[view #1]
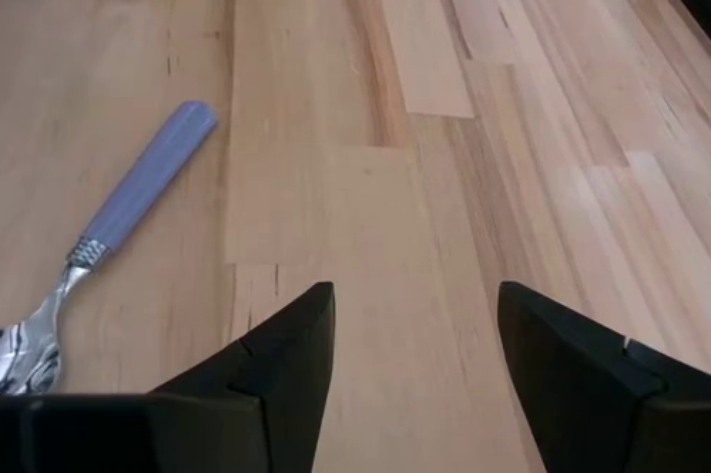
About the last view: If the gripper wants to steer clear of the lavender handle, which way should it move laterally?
right
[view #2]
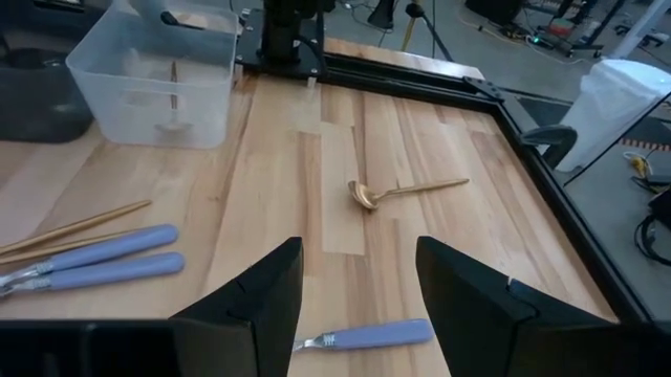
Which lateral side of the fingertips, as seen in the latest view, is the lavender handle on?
left
